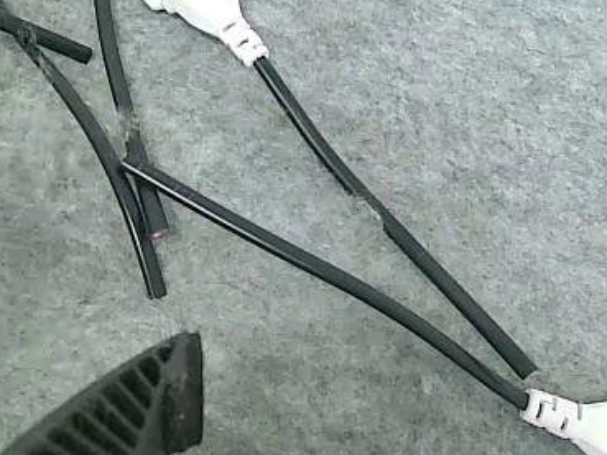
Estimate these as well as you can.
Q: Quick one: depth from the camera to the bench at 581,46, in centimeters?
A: The estimated depth of the bench at 581,46 from the camera is 30.5 centimeters.
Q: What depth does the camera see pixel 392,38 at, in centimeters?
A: From where the picture was taken, pixel 392,38 is about 27.7 centimeters away.
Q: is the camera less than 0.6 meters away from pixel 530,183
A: yes
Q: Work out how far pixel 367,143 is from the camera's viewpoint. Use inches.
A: Seen from the camera, pixel 367,143 lies at a depth of 9.7 inches.
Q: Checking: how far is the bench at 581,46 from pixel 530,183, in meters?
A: The segment joining the bench at 581,46 and pixel 530,183 has a length of 0.081 meters.
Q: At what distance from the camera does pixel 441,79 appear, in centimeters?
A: The depth of pixel 441,79 is 27.3 centimeters.
